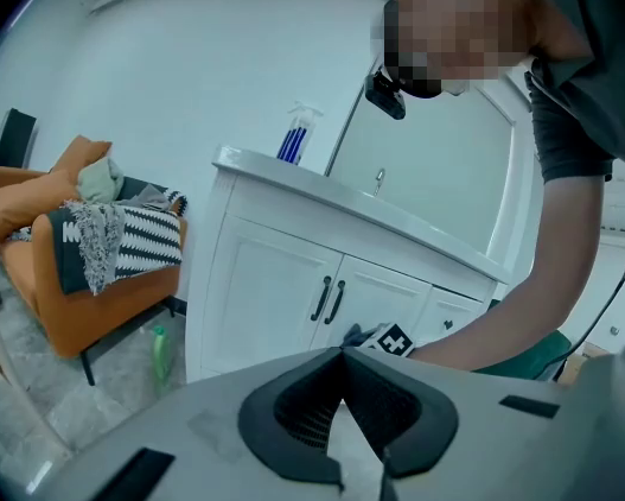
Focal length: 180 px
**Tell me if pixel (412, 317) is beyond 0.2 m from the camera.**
Yep

